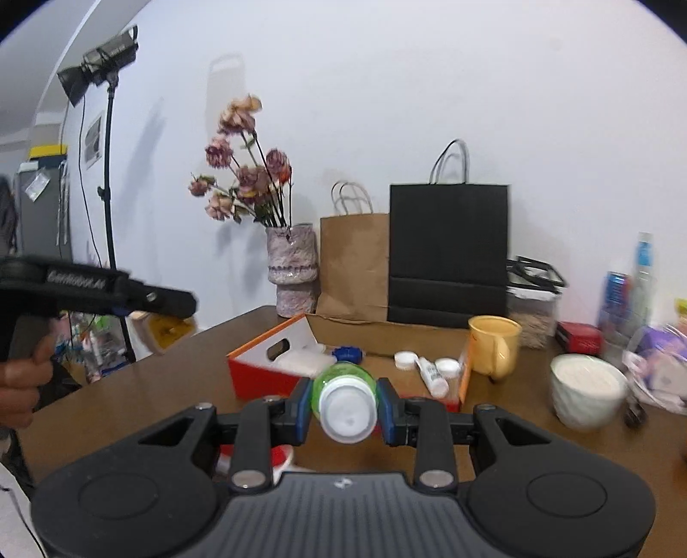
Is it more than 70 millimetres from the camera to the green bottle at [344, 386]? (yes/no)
Yes
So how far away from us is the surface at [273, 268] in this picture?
805 millimetres
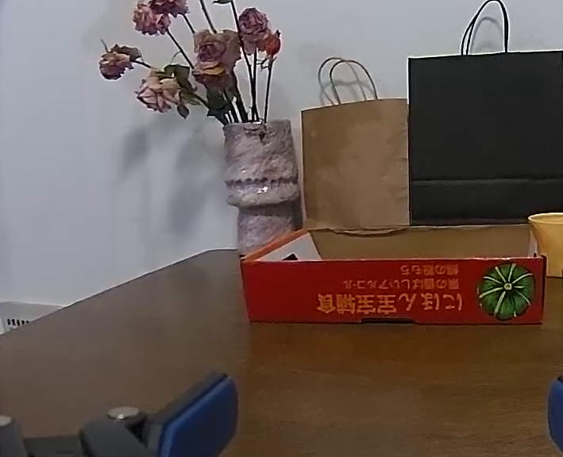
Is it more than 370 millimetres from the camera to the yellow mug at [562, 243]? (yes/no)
Yes
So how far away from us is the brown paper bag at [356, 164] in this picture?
1012 millimetres
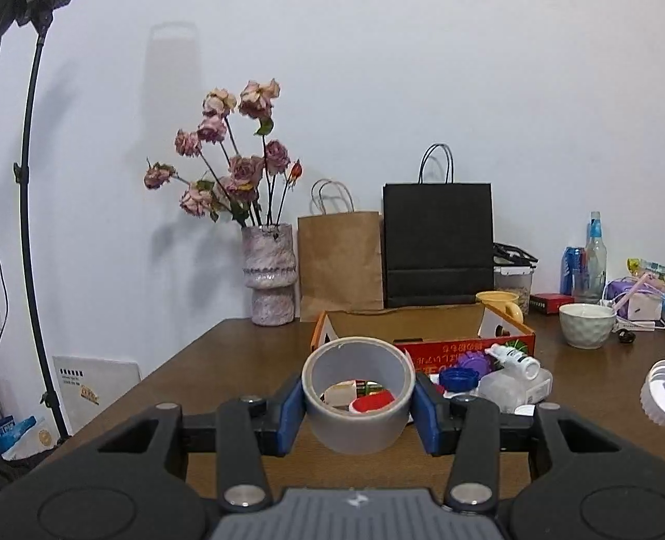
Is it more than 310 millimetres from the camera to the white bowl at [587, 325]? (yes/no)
Yes
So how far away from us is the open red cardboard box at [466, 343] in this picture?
515 millimetres
